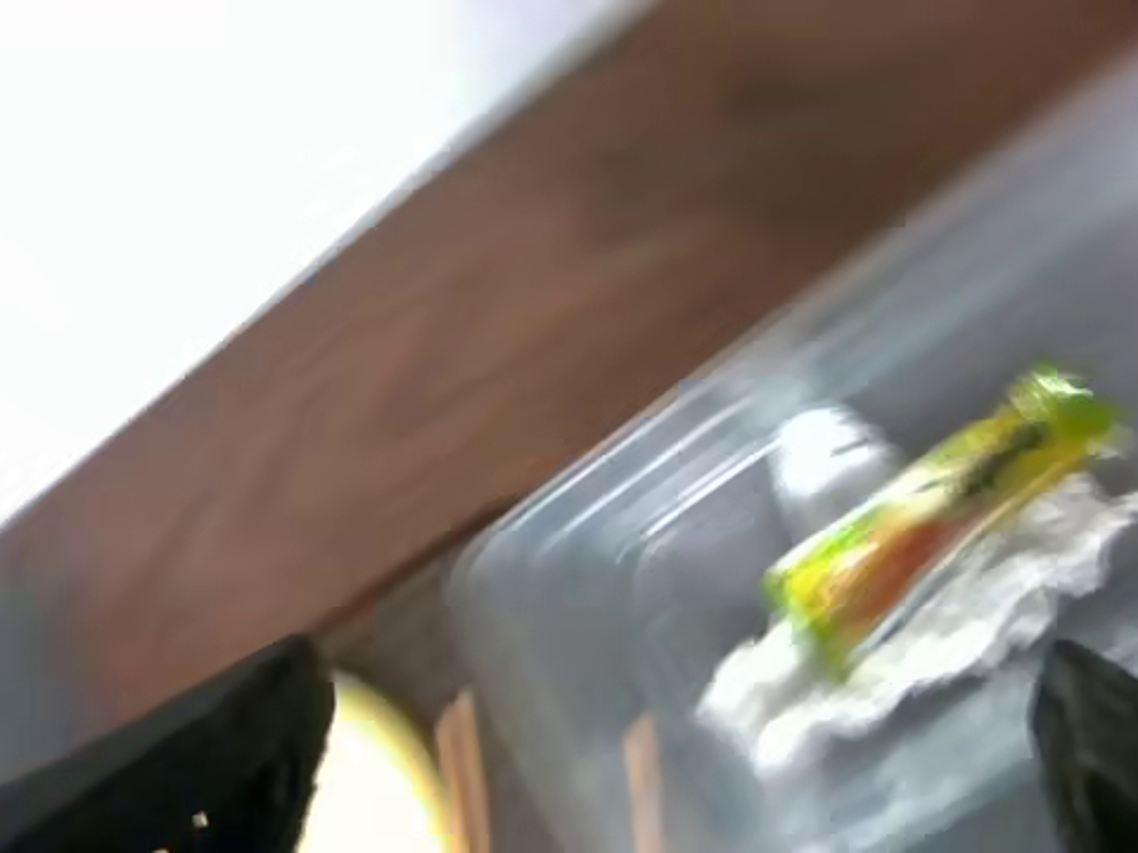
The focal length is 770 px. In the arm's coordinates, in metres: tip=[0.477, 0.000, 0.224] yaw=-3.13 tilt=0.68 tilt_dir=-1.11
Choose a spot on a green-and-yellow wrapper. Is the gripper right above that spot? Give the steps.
Green-and-yellow wrapper: at (864, 567)
Spot straight below the gripper: (855, 608)
Error right in the picture ≈ 0.004 m
Error up in the picture ≈ 0.015 m
Picture right, in the arm's axes = (cos(yaw), sin(yaw)) = (cos(-3.13), sin(-3.13)) = (-1.000, -0.012)
Picture up, in the arm's axes = (-sin(yaw), cos(yaw)) = (0.012, -1.000)
Move = error right × picture right + error up × picture up = 0.004 × (-1.000, -0.012) + 0.015 × (0.012, -1.000) = (-0.004, -0.015) m
Target = tip + move = (0.477, 0.000) + (-0.004, -0.015) = (0.473, -0.015) m
Distance to move = √((-0.004)² + (-0.015)²) = 0.016 m
Lined up (within 0.02 m)? 0.016 < 0.02, so yes
